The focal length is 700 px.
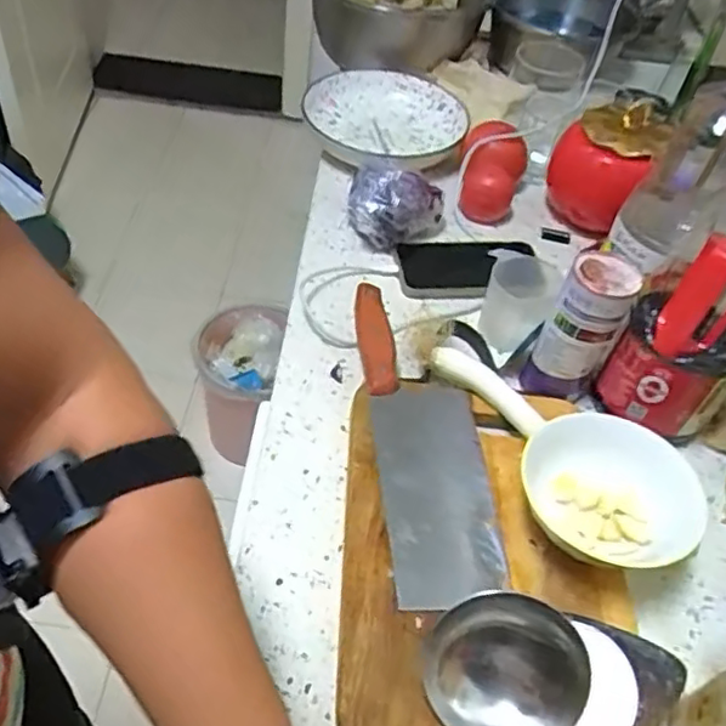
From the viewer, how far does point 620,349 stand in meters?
0.590

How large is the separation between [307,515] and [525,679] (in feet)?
0.645

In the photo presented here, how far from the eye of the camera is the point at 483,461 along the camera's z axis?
555 mm

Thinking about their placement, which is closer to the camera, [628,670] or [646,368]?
[628,670]

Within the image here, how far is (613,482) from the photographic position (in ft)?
1.710

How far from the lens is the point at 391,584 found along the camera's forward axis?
1.584ft

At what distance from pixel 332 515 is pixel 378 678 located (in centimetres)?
13.8

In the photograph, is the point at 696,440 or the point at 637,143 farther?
the point at 637,143

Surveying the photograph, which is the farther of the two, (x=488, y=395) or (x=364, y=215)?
(x=364, y=215)

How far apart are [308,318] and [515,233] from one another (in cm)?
28.2

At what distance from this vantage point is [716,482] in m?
0.613

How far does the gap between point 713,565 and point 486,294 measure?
0.311 m

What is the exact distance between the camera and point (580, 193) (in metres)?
0.787

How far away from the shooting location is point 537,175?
0.893 meters

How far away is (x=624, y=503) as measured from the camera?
1.712 ft

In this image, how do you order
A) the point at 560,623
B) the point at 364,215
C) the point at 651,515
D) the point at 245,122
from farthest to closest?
the point at 245,122 > the point at 364,215 > the point at 651,515 > the point at 560,623

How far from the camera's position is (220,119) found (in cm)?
236.3

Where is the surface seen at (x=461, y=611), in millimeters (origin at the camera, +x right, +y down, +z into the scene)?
(58, 148, 419)

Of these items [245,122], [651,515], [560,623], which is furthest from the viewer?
[245,122]

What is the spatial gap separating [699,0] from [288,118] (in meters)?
1.346

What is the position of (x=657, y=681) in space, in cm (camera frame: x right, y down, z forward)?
(18.0, 19.7, 44.2)

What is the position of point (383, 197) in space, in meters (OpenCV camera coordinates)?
(0.019, -0.167, 0.724)

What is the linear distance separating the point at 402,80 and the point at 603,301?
0.520 meters
